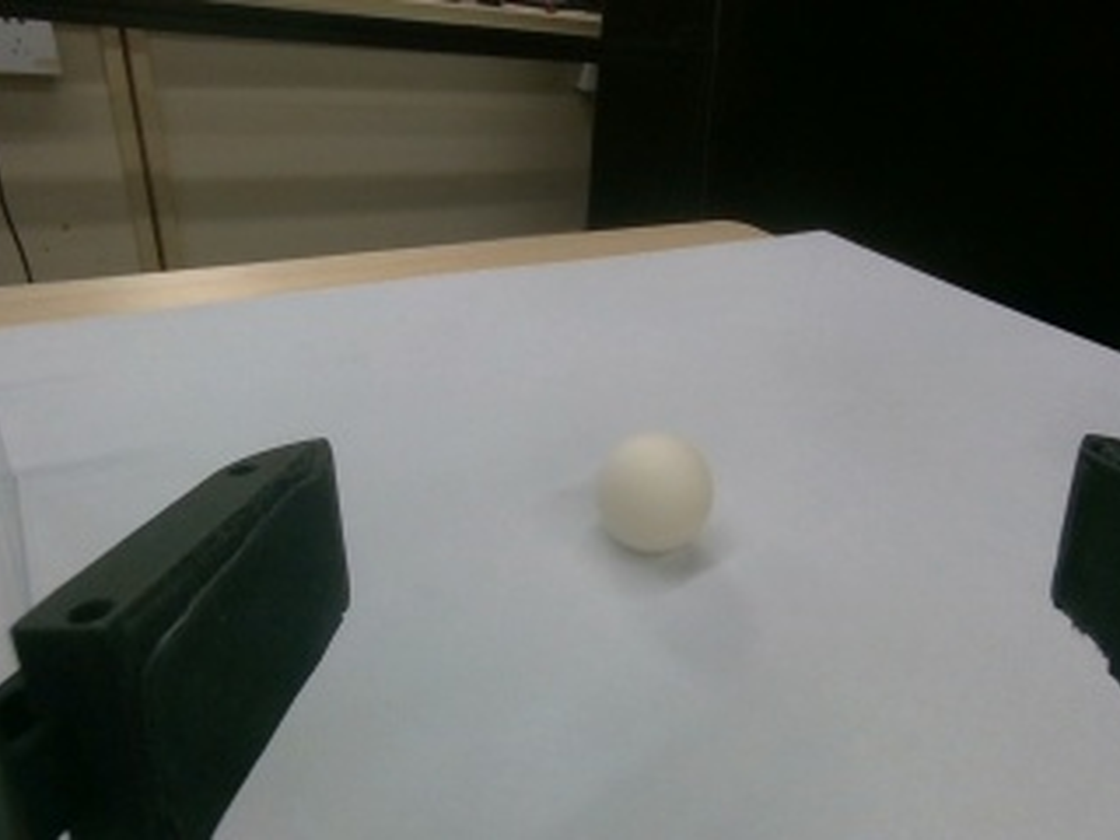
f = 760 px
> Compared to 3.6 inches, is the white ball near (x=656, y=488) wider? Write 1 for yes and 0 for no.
0
